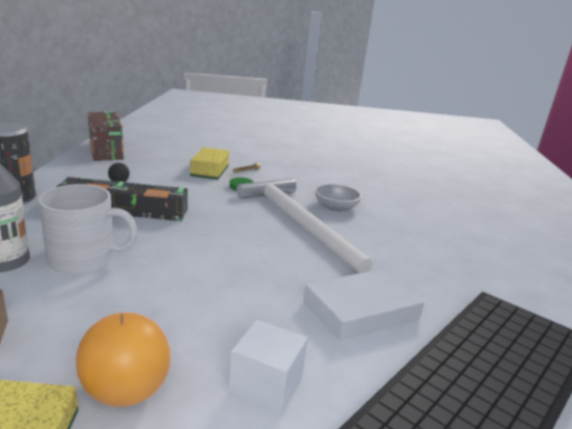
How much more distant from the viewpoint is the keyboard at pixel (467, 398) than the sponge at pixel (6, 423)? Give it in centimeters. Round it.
11 cm

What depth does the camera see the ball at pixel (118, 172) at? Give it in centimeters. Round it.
88 cm

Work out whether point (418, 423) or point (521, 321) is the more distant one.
point (521, 321)

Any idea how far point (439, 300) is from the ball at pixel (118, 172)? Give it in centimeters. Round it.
58 cm

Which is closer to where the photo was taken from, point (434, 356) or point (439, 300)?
point (434, 356)

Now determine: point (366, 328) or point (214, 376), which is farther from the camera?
point (366, 328)

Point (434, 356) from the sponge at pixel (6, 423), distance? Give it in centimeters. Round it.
40 cm

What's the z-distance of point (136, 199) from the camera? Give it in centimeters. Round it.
77 cm

